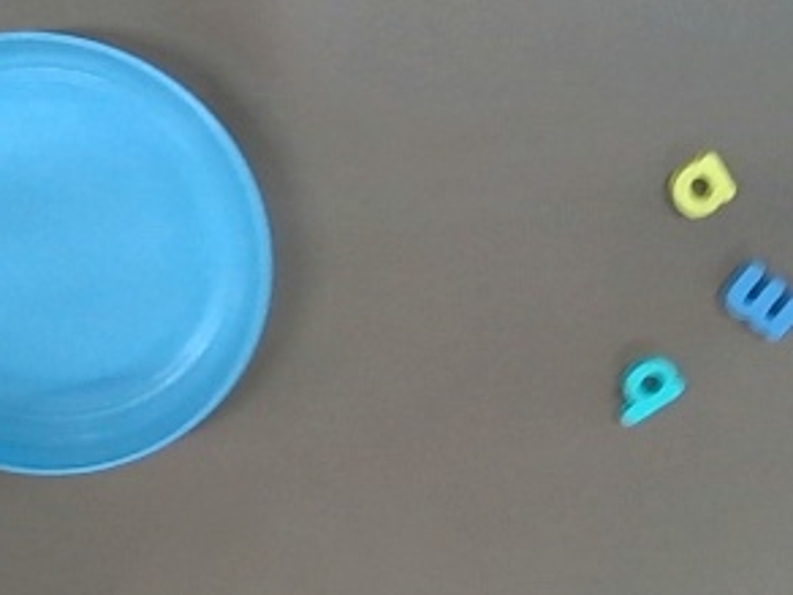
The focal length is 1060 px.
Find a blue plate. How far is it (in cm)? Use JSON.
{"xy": [39, 237], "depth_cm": 46.8}
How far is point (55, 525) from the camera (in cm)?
51.0
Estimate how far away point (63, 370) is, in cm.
48.5
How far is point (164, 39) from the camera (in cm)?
45.1
